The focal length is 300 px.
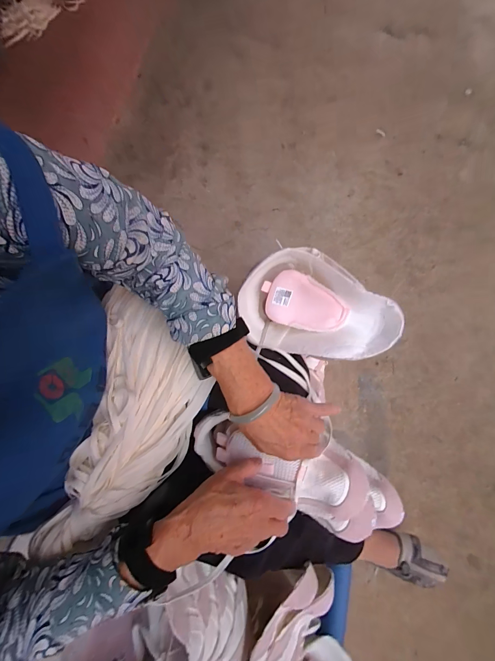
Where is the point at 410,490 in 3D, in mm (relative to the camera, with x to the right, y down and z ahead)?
(409, 401, 748)

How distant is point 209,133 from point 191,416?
96.4cm

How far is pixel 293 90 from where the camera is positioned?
1.00 m

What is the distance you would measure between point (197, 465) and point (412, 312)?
0.72 metres

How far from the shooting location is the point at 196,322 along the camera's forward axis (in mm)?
302

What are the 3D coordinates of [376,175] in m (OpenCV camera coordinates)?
(0.405, -0.485, 0.937)

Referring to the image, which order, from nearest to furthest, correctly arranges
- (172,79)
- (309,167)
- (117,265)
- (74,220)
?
(74,220)
(117,265)
(309,167)
(172,79)

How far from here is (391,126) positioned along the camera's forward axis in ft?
3.17

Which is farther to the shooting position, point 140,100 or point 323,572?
point 140,100

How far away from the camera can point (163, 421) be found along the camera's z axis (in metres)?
0.38

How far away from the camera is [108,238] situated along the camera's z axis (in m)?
0.24

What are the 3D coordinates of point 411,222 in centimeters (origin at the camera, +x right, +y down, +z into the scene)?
(48.9, -32.2, 89.1)

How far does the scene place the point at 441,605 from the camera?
0.68m

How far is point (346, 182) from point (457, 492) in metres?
0.91

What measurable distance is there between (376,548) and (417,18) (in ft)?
5.28

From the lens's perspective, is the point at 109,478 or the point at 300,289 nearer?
the point at 109,478

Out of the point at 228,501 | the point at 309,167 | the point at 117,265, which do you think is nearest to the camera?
the point at 117,265

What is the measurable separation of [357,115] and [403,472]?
108.8cm

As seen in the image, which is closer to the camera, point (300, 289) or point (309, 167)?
point (300, 289)

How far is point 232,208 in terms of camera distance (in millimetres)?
921

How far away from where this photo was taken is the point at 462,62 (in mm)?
1004

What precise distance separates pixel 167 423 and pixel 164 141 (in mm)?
1025

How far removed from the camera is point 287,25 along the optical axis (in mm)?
1036
